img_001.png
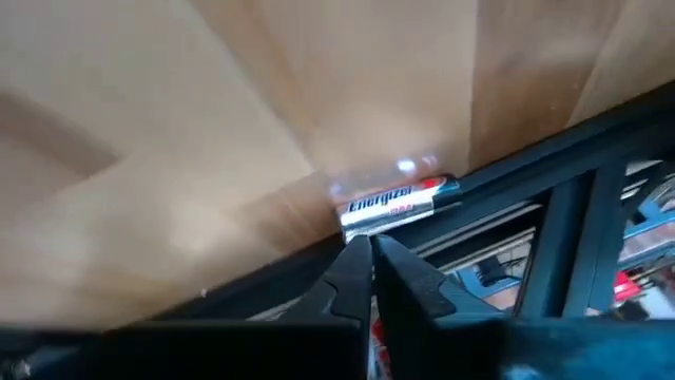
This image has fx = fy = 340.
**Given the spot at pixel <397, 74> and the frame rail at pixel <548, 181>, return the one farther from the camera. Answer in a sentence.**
The frame rail at pixel <548, 181> is the more distant one.

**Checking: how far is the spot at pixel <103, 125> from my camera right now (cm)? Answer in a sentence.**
The spot at pixel <103, 125> sits about 7 cm away.

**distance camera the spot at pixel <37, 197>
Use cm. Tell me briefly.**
Maybe 8 cm.

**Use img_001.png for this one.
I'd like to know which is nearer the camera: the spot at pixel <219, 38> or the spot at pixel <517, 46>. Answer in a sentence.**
The spot at pixel <219, 38> is closer.

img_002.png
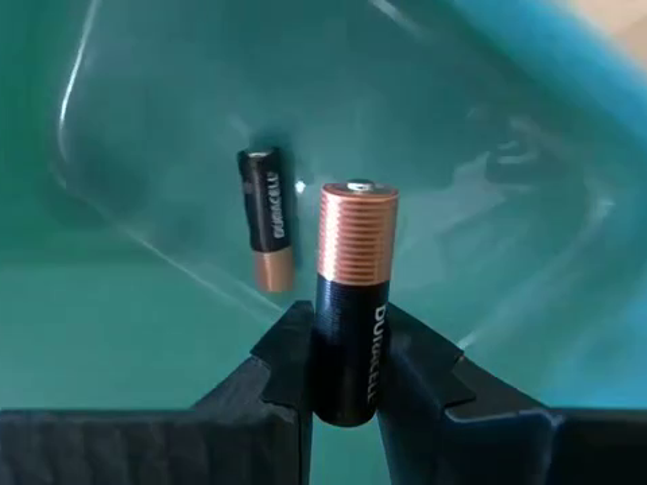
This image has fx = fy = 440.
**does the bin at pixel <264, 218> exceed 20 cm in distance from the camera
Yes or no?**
No

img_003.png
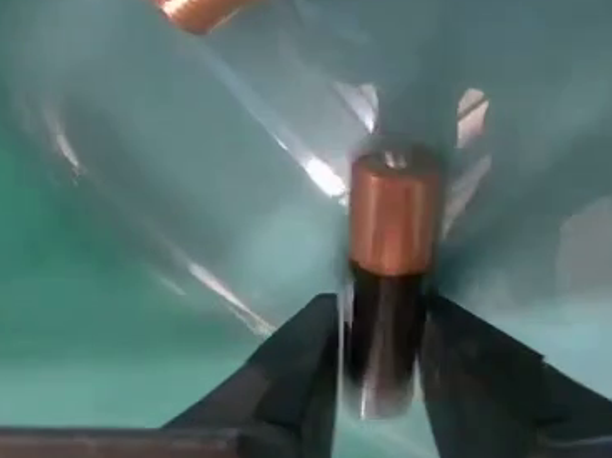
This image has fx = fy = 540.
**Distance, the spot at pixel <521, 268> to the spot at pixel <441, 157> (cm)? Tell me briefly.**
roughly 3 cm

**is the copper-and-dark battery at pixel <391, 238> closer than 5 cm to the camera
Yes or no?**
No

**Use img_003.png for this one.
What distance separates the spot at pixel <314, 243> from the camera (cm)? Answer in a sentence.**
That's 11 cm.

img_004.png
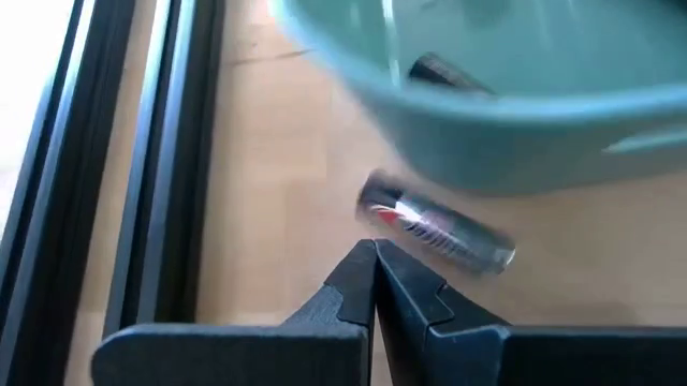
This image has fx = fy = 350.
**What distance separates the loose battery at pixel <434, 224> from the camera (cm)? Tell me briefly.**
11 cm.

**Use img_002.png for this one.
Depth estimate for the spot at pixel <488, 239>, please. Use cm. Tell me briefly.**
Approximately 15 cm.

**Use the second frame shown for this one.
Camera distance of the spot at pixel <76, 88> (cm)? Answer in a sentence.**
That's 15 cm.

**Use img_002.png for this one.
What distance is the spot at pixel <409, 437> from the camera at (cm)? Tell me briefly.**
Approximately 7 cm.

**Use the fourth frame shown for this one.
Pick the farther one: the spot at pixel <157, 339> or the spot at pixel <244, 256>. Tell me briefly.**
The spot at pixel <244, 256>, I'd say.

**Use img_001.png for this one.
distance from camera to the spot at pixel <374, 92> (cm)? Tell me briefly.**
Estimated at 9 cm.

